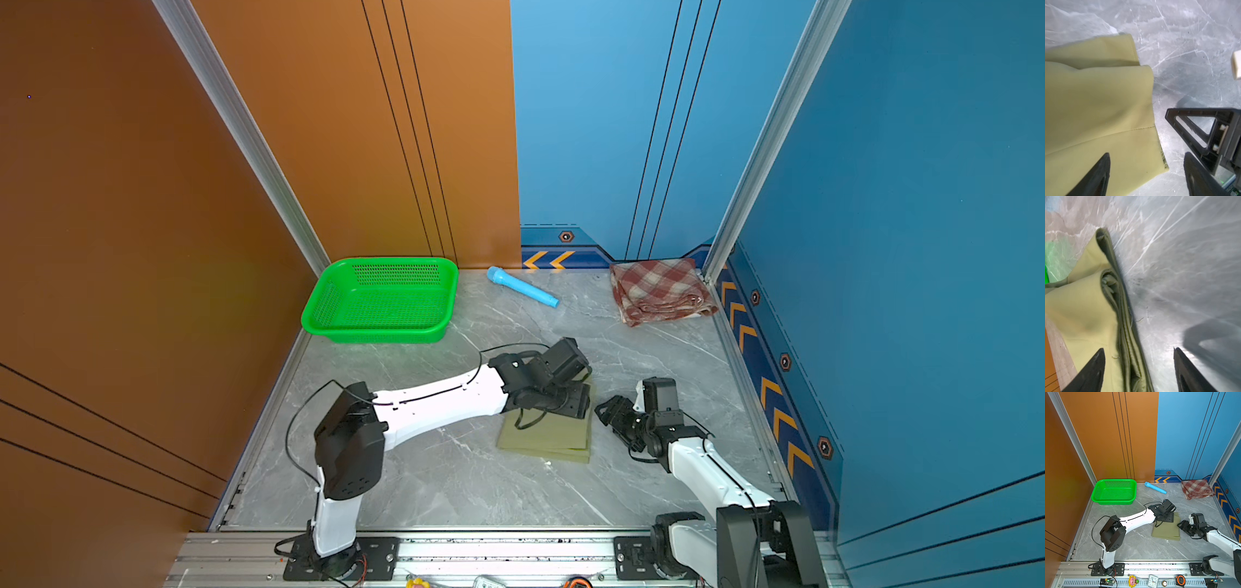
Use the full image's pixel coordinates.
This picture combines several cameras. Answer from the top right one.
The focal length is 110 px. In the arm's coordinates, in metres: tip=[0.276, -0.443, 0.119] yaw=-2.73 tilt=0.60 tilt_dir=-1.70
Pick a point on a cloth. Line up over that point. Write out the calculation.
Cloth: at (1080, 110)
Spot straight below the gripper: (1128, 132)
Offset right in the image ≈ -0.069 m
Offset up in the image ≈ 0.035 m
Image right, in the arm's axes = (cos(yaw), sin(yaw)) = (cos(-2.73), sin(-2.73)) = (-0.916, -0.400)
Image up, in the arm's axes = (-sin(yaw), cos(yaw)) = (0.400, -0.916)
Move = offset right × image right + offset up × image up = -0.069 × (-0.916, -0.400) + 0.035 × (0.400, -0.916) = (0.077, -0.004) m
Target = tip + move = (0.276, -0.443) + (0.077, -0.004) = (0.353, -0.447) m
Distance to move = √(0.077² + (-0.004)²) = 0.077 m
Already lined up (within 0.02 m)? 0.077 ≥ 0.02, so no
